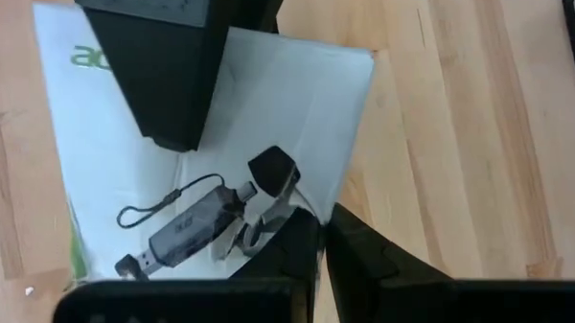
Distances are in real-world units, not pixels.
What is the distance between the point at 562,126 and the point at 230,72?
335mm

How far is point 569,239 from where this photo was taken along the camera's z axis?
27.4 centimetres

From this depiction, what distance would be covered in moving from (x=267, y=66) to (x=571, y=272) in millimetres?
349

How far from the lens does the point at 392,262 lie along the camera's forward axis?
6.4 cm

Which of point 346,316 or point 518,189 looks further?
point 518,189

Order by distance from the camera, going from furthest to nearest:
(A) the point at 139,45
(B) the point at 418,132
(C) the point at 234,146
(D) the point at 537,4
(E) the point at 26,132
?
(D) the point at 537,4
(B) the point at 418,132
(E) the point at 26,132
(C) the point at 234,146
(A) the point at 139,45

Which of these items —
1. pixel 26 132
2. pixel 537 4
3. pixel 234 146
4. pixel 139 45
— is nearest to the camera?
pixel 139 45

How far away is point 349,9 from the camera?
0.26m

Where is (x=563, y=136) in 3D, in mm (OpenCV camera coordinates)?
(254, -23, 280)

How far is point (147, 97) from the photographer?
0.07m

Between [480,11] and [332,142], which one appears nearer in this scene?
[332,142]

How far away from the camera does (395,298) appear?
4.9 centimetres

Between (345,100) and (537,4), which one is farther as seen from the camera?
(537,4)

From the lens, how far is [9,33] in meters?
0.21

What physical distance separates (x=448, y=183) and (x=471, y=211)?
0.03 m

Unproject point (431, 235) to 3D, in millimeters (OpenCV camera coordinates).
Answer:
(120, 61, 254)

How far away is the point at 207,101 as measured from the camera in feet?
0.24

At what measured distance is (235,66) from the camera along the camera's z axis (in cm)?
7.9

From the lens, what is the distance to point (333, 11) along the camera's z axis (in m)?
0.25

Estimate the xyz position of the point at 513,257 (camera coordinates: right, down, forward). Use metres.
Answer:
(0.197, 0.084, 0.265)

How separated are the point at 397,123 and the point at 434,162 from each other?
4.6 cm

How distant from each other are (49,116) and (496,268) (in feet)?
1.21

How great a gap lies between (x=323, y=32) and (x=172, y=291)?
25.0cm
